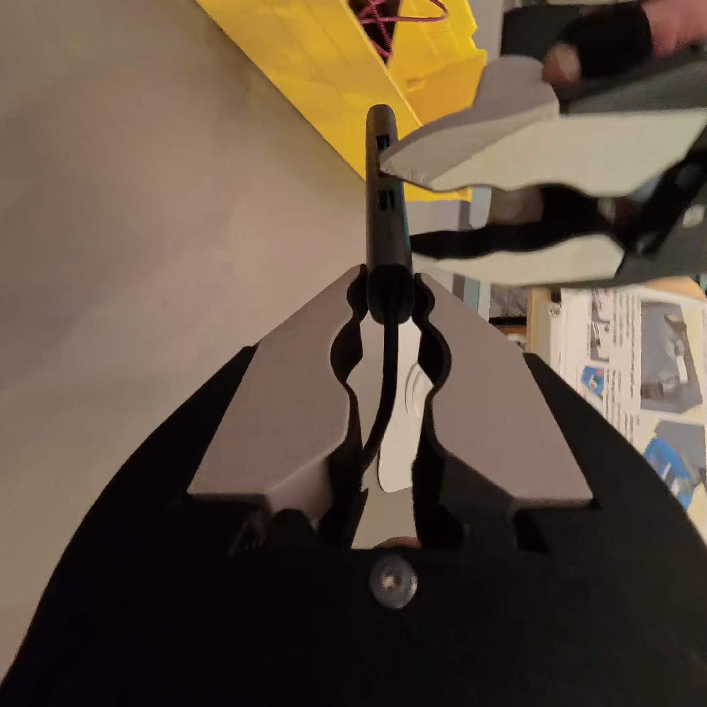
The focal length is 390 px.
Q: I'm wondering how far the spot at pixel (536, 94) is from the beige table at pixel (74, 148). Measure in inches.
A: 9.1
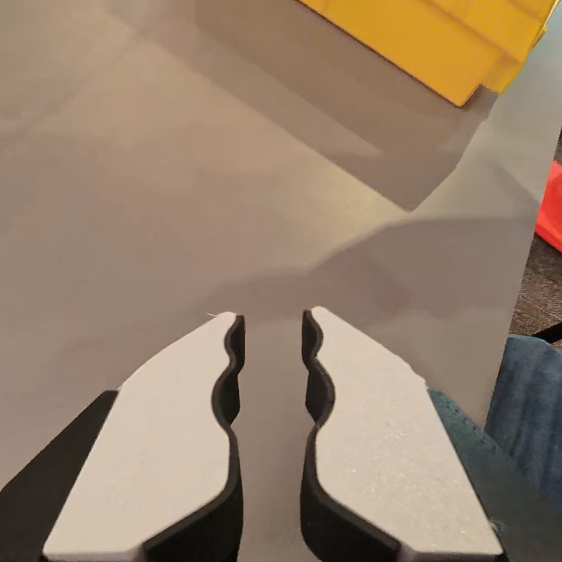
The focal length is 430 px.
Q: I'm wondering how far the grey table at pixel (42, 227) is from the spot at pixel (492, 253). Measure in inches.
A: 11.3
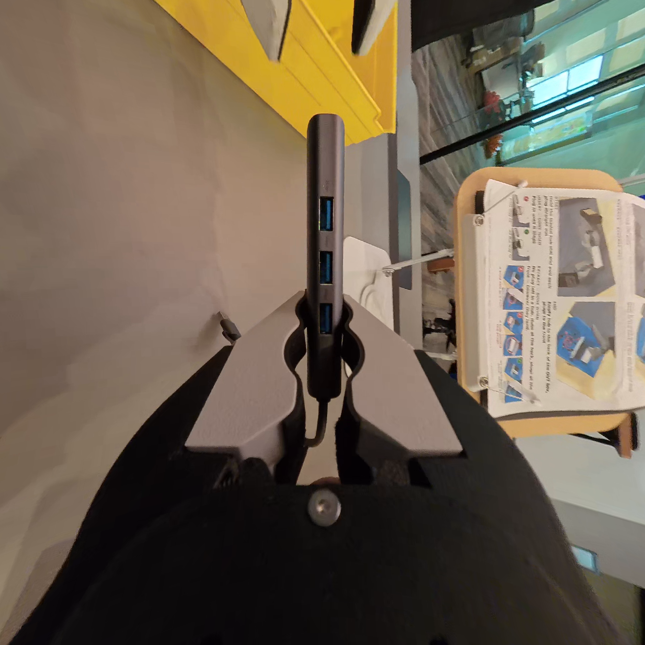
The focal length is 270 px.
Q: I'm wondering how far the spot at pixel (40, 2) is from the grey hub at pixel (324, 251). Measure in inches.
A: 9.7
